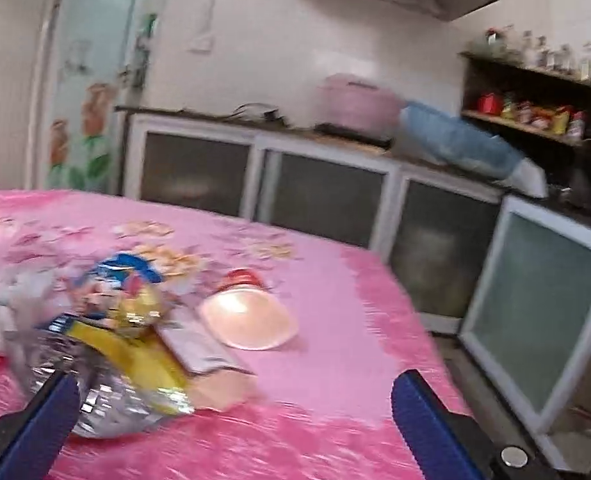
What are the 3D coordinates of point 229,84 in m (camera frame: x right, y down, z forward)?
(-0.285, -0.718, 1.699)

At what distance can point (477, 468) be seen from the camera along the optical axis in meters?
0.065

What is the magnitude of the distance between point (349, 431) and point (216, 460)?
0.352ft

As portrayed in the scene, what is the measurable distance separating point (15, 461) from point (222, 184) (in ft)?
4.162

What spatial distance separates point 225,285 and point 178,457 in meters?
0.188

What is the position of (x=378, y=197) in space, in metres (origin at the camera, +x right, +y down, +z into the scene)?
(0.287, -0.146, 1.328)

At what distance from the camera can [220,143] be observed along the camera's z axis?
1.240m

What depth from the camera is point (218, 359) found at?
26.2cm

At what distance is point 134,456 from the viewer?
0.646 ft

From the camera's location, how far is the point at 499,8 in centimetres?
166.1

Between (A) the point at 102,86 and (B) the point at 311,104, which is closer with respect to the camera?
(B) the point at 311,104

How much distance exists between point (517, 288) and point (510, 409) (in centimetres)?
40.0

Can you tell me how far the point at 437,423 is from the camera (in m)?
0.084

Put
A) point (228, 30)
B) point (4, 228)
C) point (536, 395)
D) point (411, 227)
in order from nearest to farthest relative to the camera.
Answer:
point (4, 228)
point (536, 395)
point (411, 227)
point (228, 30)

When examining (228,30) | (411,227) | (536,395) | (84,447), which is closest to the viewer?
(84,447)

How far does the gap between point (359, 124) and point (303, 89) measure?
39.3cm

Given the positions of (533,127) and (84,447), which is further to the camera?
(533,127)

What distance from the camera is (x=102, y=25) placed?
73.95 inches

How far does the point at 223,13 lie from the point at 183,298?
5.405 ft

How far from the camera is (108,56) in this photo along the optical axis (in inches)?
79.03

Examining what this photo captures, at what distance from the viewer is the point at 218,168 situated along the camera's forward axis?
1.272 metres

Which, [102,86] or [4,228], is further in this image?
[102,86]

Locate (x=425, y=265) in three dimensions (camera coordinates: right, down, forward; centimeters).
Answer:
(49.7, 9.0, 144.4)
